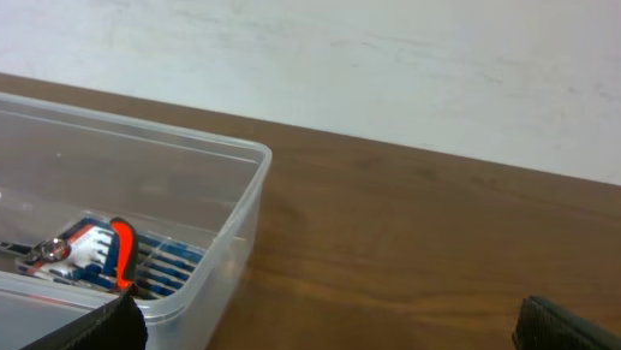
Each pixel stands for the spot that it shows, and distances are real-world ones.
I'm wondering how far the point at (330, 173) is from the point at (473, 262).
Answer: 206 mm.
Depth estimate for the point at (494, 100), please.
Answer: 525 mm.
I'm wondering how far the point at (494, 100) is from the point at (150, 184).
Answer: 444 mm.
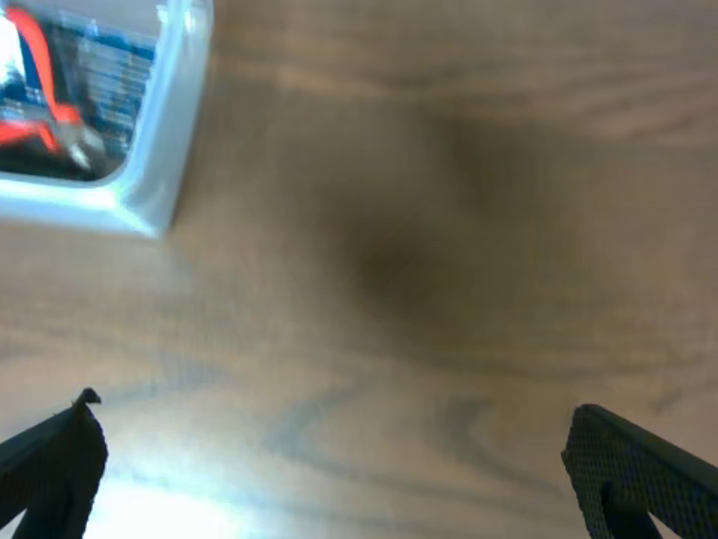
I'm wondering how far the point at (317, 56) is from the point at (534, 316).
Answer: 218 mm.
Depth estimate for the point at (68, 406), please.
Answer: 255 mm.
I'm wondering how far the point at (443, 199) is from the point at (68, 406).
Answer: 249 mm.
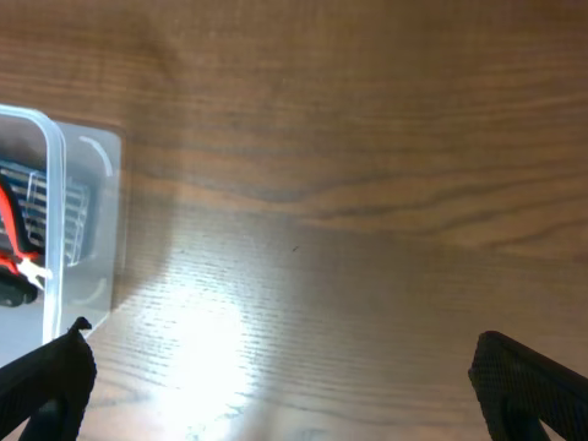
I'm wondering how far the point at (90, 110) is from the point at (403, 129).
Answer: 249 mm.
Depth estimate for the point at (371, 250), please.
Answer: 316 mm.
I'm wondering how far the point at (542, 332) is from the point at (306, 58).
Answer: 278 mm.
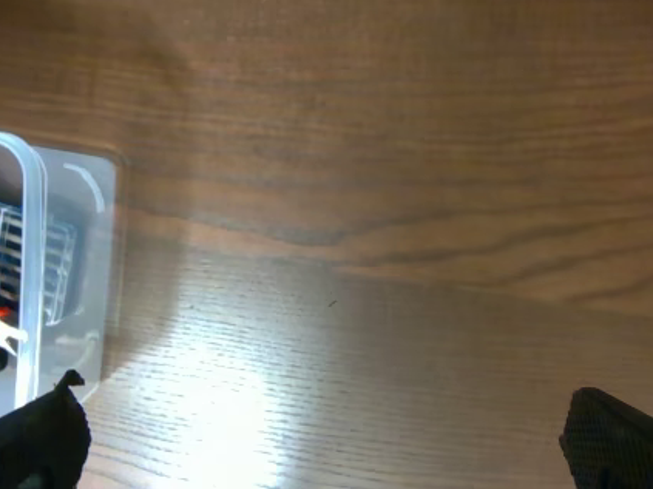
I'm wondering how far the point at (610, 127) is from the point at (446, 355).
Answer: 168 mm.
Depth estimate for the point at (290, 26), please.
Answer: 302 mm.
I'm wondering how far the point at (290, 26) is from the point at (491, 261).
Answer: 188 mm.
